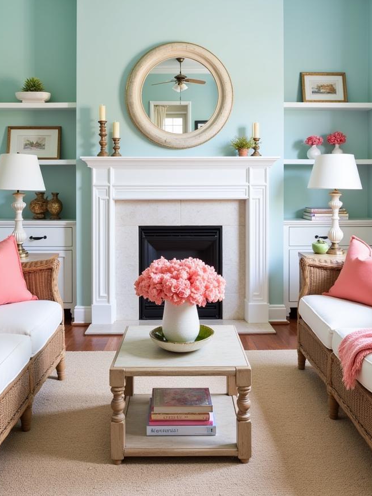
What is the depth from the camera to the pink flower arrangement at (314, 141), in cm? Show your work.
Edges: (303, 141), (323, 139)
Actual size across the line of sight ≈ 17.3 cm
Size in the image = √((323 − 303)² + (141 − 139)²) = 20 px
Focal length ≈ 500 px
Depth = focal length × actual size / size in the image = 500 × 17.3 / 20 = 432.5 cm
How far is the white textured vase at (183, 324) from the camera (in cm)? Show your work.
Edges: (182, 303), (182, 342)
Actual size across the line of sight ≈ 17.3 cm
Size in the image = 342 − 303 = 39 px
Depth = focal length × actual size / size in the image = 500 × 17.3 / 39 = 221.8 cm
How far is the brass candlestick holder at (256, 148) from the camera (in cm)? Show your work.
Edges: (255, 137), (256, 156)
Actual size across the line of sight ≈ 15.7 cm
Size in the image = √((256 − 255)² + (156 − 137)²) = 19 px
Depth = focal length × actual size / size in the image = 500 × 15.7 / 19 = 413.2 cm
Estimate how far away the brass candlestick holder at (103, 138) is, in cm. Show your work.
Edges: (102, 120), (102, 156)
Actual size across the line of sight ≈ 30.1 cm
Size in the image = 156 − 120 = 36 px
Depth = focal length × actual size / size in the image = 500 × 30.1 / 36 = 418.1 cm
